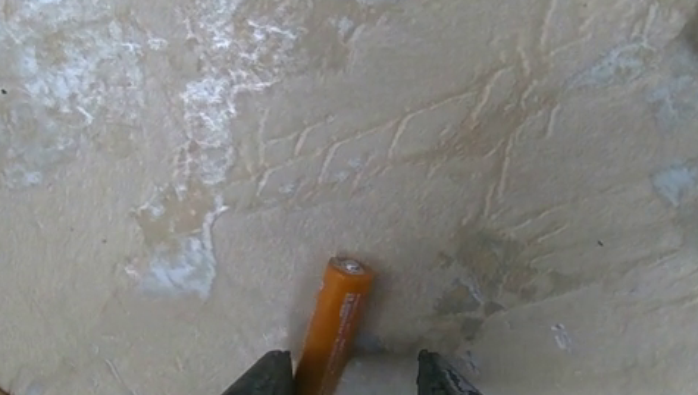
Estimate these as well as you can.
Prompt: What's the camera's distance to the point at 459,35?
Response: About 12.8 cm

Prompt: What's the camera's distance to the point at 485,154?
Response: About 13.3 cm

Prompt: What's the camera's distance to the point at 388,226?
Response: About 14.1 cm

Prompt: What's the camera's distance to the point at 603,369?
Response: About 14.1 cm

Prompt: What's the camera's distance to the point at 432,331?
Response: About 14.6 cm

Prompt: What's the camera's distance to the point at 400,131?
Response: About 13.5 cm

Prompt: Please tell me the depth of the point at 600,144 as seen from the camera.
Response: About 12.8 cm

